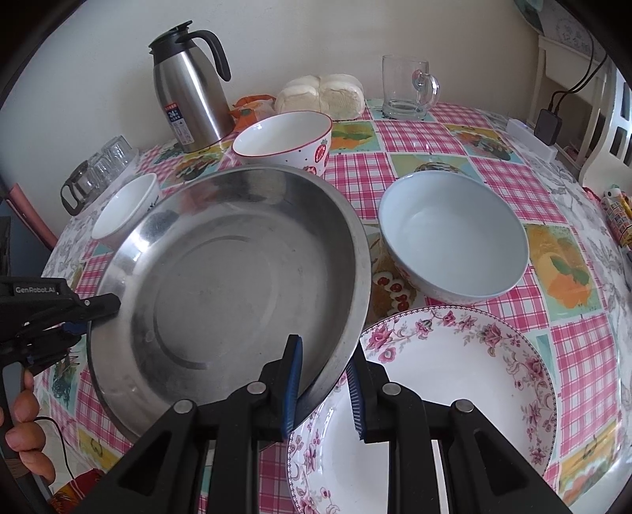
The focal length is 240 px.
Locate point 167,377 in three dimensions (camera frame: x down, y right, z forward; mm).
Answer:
(72, -112, 140)

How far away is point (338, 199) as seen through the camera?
154 millimetres

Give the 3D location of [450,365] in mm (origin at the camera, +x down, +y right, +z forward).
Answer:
(59, 88, 141)

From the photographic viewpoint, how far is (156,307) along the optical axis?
172 millimetres

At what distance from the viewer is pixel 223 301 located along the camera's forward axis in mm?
166

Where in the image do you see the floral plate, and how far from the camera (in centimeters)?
[454,395], 13.0 centimeters

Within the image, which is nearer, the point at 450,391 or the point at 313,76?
the point at 450,391

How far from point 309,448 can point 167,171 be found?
0.481 metres

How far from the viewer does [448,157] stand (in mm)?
263

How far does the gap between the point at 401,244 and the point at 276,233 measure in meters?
0.096

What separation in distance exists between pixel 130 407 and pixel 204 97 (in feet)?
1.554

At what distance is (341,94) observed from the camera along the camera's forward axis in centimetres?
30.2

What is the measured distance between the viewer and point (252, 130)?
0.823ft

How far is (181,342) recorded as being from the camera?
154mm

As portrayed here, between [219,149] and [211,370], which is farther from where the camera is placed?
[219,149]

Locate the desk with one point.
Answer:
(561, 316)

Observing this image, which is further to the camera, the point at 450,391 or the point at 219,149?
the point at 219,149

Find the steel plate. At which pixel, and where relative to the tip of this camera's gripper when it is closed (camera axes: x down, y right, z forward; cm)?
(237, 277), offset (-3.8, -6.4, 4.6)

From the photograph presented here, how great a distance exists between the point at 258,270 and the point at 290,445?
0.120m

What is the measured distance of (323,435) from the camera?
4.99 inches
